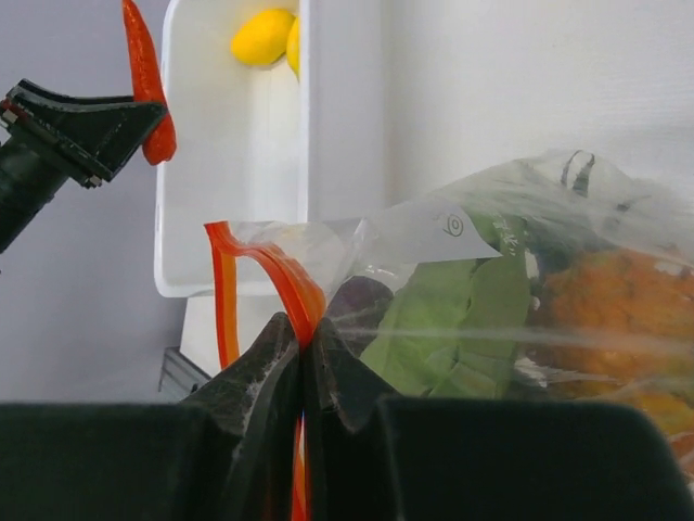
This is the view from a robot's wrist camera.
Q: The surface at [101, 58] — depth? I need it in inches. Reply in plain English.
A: The camera sees the surface at [101, 58] at a depth of 27.8in.
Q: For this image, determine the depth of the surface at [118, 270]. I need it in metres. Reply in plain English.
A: Relative to the camera, the surface at [118, 270] sits at a depth of 0.764m.
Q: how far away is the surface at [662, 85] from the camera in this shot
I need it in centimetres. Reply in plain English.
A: The distance from the camera to the surface at [662, 85] is 34.7cm.
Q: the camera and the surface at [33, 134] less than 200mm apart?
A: no
